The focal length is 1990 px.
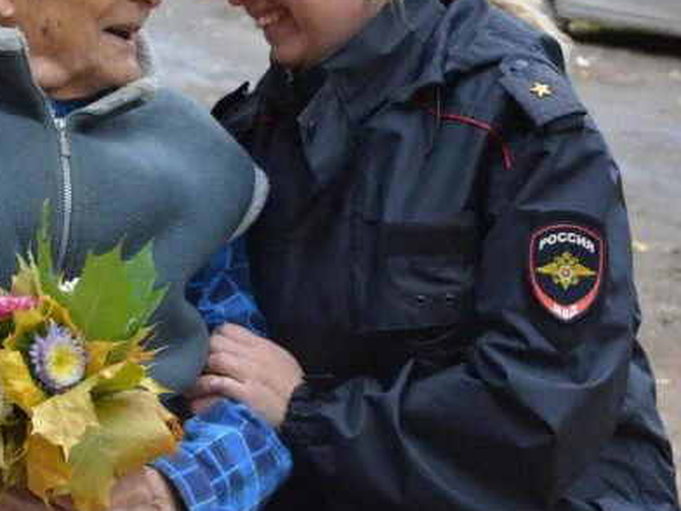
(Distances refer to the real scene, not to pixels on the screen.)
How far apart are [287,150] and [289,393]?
1.34 ft

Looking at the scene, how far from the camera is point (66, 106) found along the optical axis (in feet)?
9.04

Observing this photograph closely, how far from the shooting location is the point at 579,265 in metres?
2.73

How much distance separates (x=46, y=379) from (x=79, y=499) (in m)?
0.16

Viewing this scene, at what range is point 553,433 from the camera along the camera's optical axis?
2686 millimetres

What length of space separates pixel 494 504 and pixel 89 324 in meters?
0.71

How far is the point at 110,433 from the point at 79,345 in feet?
0.36

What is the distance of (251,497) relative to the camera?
2.71 metres

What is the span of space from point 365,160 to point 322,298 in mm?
207

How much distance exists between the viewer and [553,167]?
2.76 metres

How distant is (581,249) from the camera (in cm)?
273

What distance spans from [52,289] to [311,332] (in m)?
0.63

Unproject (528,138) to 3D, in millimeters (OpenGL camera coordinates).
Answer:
(263, 164, -2789)

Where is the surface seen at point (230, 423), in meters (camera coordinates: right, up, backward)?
(-0.15, -0.23, -2.76)

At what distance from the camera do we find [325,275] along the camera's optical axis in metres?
2.87

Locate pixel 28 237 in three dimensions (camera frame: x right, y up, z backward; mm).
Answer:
(-416, 24, -2637)

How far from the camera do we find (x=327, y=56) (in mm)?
2975

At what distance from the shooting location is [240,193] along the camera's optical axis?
9.42ft
